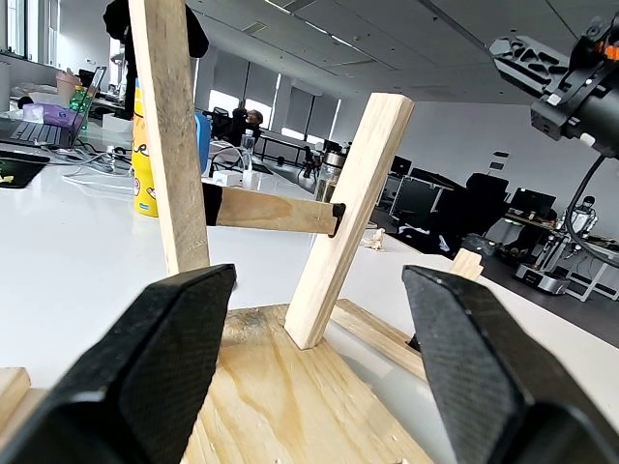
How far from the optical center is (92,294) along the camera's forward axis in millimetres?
283

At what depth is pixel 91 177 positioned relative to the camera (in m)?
0.63

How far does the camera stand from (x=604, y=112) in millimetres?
209

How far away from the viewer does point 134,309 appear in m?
0.06

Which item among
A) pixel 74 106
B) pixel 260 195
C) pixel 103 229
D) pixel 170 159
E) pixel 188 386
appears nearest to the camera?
pixel 188 386

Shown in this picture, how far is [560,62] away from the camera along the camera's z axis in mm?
224

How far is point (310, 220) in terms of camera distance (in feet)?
0.73

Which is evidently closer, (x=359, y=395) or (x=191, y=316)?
(x=191, y=316)

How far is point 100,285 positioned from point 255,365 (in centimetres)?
19.9

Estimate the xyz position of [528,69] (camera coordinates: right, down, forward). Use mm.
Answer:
(173, -149, 237)

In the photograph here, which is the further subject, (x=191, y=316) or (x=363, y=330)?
(x=363, y=330)

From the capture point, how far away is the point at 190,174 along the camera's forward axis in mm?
153

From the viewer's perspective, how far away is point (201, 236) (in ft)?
0.55

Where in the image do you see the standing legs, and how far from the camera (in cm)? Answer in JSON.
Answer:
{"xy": [353, 214], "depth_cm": 23.0}

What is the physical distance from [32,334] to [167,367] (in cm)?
24.6

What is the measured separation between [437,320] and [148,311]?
6.7 centimetres

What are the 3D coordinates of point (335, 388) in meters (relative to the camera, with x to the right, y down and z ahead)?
(0.014, 0.100, 0.215)

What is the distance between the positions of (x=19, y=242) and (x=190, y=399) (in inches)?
16.05
